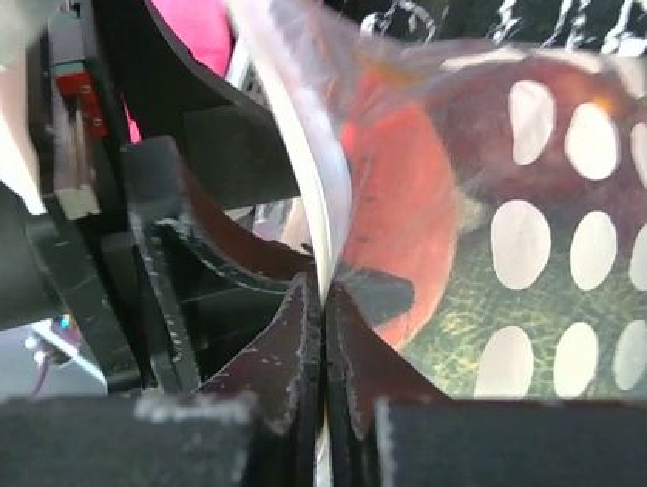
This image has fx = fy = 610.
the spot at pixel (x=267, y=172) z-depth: 23 centimeters
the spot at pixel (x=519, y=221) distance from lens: 20 centimeters
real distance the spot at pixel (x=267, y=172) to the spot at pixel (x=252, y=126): 2 centimeters
